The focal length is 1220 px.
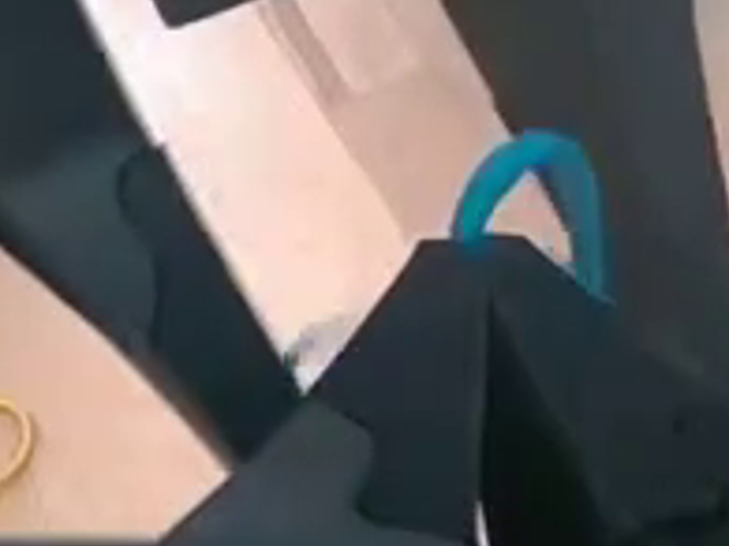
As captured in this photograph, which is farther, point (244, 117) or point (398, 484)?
point (244, 117)

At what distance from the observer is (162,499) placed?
0.370m

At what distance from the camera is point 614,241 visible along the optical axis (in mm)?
135

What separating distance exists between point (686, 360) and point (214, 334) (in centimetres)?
5.0

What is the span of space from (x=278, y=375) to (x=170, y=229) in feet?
0.060

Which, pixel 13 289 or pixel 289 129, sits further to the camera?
pixel 289 129

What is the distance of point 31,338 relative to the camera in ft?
1.330

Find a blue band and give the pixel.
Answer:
(521, 188)

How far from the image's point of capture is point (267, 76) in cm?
46.6

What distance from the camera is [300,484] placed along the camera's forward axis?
0.220 feet

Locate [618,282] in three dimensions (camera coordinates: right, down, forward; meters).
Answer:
(0.028, 0.001, 0.135)

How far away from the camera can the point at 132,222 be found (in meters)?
0.123

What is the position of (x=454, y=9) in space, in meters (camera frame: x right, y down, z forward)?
(0.012, -0.036, 0.165)

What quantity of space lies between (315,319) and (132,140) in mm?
279

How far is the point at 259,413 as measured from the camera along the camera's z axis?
0.125 metres

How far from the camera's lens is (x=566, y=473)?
0.245 ft

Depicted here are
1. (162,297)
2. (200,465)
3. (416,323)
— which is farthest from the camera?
(200,465)

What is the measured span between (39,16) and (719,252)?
7.6cm
